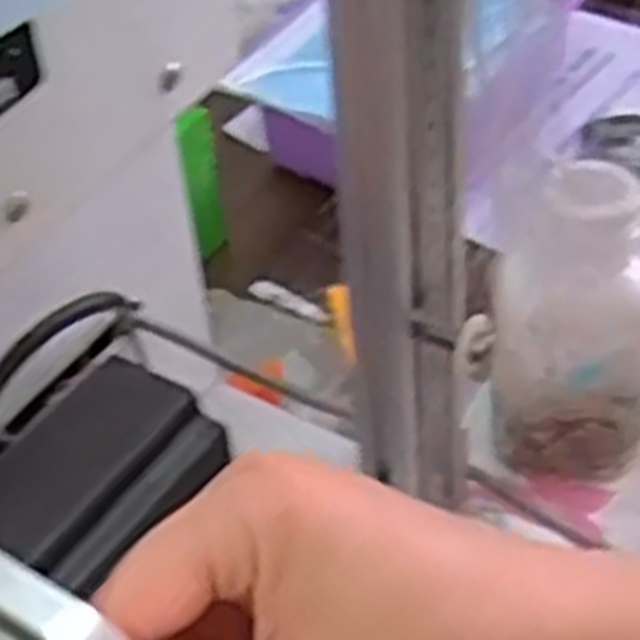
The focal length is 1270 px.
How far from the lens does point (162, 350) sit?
0.485m

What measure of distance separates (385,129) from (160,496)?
14.4 cm

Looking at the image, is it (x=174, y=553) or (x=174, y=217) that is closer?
(x=174, y=553)

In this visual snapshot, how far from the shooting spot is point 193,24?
1.248 ft

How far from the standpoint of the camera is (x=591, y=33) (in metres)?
0.736

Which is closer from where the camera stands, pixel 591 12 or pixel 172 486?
pixel 172 486

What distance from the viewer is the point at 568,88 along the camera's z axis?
0.711m

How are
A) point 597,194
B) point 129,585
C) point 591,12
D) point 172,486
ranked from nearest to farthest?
point 129,585, point 172,486, point 597,194, point 591,12

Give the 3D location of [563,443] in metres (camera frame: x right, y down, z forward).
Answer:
(0.099, 0.050, 0.523)

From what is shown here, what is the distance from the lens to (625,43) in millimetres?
725

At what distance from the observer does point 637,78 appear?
690 millimetres

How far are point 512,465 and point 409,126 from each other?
22.2 centimetres

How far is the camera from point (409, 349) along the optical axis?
39.9 centimetres

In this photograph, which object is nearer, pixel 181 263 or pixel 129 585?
pixel 129 585

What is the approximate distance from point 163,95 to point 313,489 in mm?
152

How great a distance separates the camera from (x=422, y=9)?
32.7cm

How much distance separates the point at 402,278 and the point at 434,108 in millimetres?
51

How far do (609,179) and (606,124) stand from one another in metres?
0.205

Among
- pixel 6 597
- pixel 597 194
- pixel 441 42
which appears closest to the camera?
pixel 6 597

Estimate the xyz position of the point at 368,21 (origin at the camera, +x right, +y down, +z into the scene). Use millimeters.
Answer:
(12, -75, 324)

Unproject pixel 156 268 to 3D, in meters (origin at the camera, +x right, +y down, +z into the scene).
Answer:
(-0.062, -0.020, 0.483)

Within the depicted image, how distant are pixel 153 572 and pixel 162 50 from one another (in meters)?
0.167

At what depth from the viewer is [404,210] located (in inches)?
14.21
